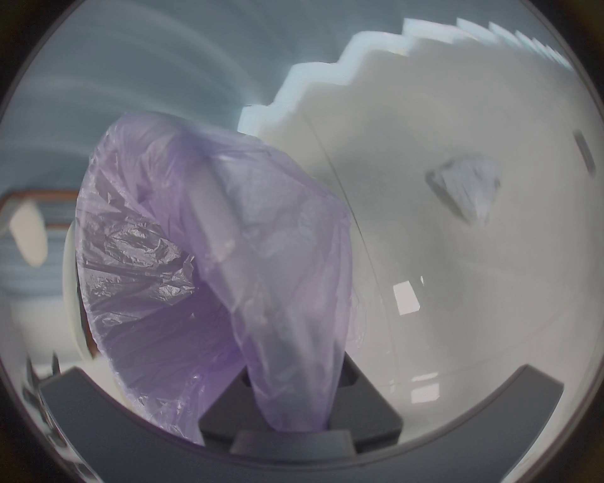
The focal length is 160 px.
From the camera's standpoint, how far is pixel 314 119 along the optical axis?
33.1 centimetres

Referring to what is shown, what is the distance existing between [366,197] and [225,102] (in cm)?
43.1

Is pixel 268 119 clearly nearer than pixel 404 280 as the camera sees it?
No

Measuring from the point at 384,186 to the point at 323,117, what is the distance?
0.219 meters

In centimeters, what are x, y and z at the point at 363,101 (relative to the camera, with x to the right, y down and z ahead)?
(13.5, -30.3, 27.2)

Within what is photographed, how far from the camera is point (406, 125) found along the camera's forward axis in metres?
0.236

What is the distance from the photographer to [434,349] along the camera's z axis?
0.214m

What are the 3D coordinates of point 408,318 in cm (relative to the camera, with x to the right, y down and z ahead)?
(19.4, 13.8, 24.5)

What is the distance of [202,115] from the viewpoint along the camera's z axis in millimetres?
300

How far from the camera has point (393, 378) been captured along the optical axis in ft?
0.811

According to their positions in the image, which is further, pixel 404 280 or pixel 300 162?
pixel 300 162

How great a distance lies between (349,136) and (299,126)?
139mm

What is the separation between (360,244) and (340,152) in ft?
0.628

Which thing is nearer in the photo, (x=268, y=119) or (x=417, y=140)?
(x=417, y=140)

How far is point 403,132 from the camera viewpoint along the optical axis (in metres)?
0.241

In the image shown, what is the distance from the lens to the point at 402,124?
0.785 ft

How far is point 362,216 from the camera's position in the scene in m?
0.289

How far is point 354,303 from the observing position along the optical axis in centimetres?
29.7

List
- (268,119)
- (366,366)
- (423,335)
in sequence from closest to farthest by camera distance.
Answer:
(423,335), (366,366), (268,119)

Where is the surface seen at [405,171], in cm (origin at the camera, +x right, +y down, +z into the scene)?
(18.6, -12.5, 24.7)

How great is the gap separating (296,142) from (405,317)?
43.9cm

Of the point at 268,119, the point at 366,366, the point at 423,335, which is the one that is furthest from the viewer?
the point at 268,119

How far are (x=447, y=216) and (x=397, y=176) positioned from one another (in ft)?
0.367
